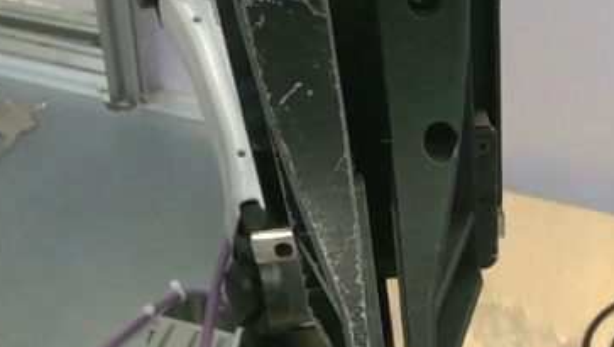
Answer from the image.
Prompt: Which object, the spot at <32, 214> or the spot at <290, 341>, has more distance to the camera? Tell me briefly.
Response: That would be the spot at <32, 214>.

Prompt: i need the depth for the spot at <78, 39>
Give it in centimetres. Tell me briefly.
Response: Roughly 88.3 centimetres.

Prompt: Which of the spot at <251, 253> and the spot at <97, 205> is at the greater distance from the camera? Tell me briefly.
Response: Probably the spot at <97, 205>.

